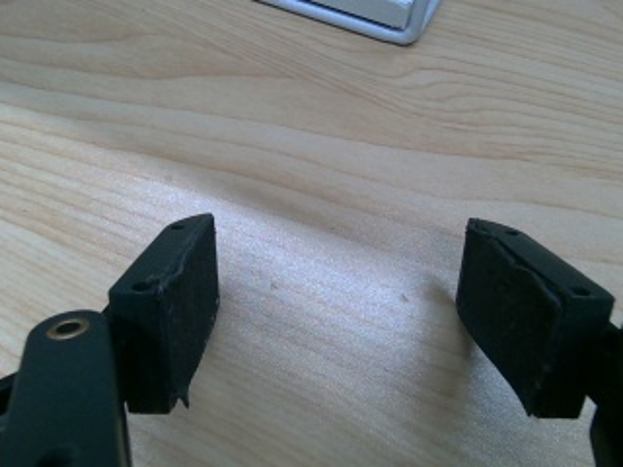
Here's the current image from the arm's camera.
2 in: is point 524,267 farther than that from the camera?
Yes.
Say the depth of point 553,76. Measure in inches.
Roughly 6.0 in from the viewpoint.
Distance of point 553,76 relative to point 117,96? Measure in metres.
About 0.152 m apart.
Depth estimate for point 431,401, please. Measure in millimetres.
Somewhere near 96 mm.
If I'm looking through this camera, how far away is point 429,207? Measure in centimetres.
The depth is 12.2 cm.
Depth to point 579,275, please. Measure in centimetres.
Estimated at 6.8 cm.
